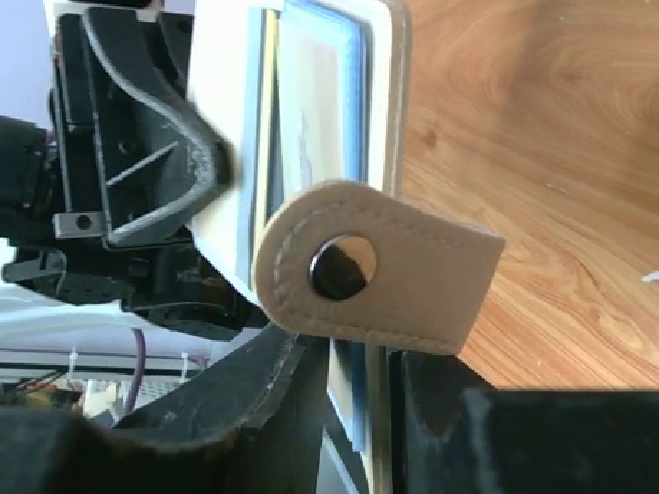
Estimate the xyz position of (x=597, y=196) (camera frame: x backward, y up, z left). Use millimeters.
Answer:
(-267, 23, -121)

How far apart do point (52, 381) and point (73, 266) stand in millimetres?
505

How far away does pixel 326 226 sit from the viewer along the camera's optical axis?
7.9 cm

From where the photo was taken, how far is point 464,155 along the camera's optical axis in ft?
1.210

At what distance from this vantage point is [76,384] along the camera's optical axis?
0.824 meters

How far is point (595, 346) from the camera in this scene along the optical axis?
0.258 meters

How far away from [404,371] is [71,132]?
217 mm

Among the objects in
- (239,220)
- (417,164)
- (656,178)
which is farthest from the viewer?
(417,164)

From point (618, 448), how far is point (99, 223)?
0.254m

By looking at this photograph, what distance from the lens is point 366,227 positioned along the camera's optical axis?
8.1 cm

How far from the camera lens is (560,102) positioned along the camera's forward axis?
0.974 ft

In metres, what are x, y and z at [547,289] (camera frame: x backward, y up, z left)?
(-0.290, -0.020, -0.105)

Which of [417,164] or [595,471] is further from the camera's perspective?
[417,164]

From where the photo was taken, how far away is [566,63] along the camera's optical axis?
11.65 inches

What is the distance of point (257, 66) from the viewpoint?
172 mm

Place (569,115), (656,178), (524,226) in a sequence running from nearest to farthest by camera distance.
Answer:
1. (656,178)
2. (569,115)
3. (524,226)

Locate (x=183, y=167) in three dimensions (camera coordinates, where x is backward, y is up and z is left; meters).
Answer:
(-0.213, 0.027, 0.049)

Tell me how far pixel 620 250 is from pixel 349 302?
204mm

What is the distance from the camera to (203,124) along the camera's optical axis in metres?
0.210

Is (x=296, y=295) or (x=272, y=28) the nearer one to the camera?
(x=296, y=295)

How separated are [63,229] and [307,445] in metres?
0.186

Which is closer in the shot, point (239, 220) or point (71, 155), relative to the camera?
point (239, 220)
